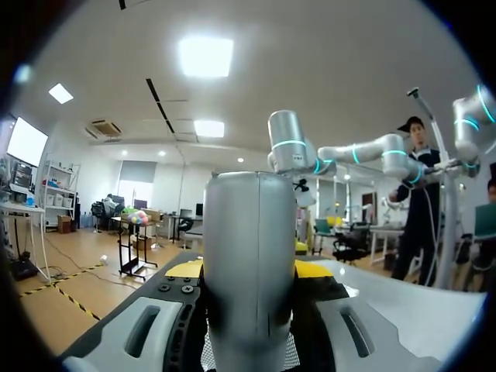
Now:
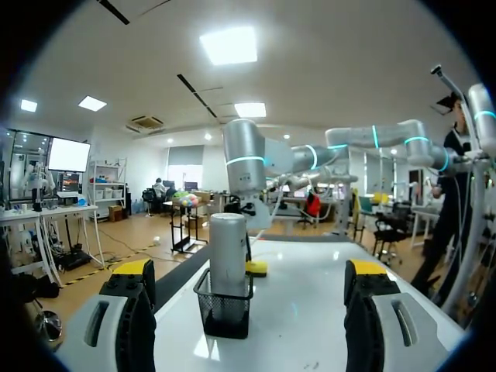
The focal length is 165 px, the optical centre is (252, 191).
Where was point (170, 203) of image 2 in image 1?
[119, 219]
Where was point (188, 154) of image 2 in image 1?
[140, 170]
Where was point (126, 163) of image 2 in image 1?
[79, 170]
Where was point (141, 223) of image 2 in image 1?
[89, 239]
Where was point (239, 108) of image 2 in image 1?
[197, 126]
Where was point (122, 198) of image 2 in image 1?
[72, 208]
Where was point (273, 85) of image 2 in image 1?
[237, 105]
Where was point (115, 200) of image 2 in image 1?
[64, 209]
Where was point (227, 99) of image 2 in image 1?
[188, 114]
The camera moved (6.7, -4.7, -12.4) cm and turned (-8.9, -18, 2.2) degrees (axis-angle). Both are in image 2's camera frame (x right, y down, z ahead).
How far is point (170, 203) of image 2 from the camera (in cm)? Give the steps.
Same point in image 1: (119, 219)
Lens distortion: too large to triangulate
Depth by eye ≈ 207.6 cm
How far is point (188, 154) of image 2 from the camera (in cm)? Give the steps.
Same point in image 1: (140, 170)
Lens distortion: too large to triangulate
Depth by eye ≈ 513.4 cm
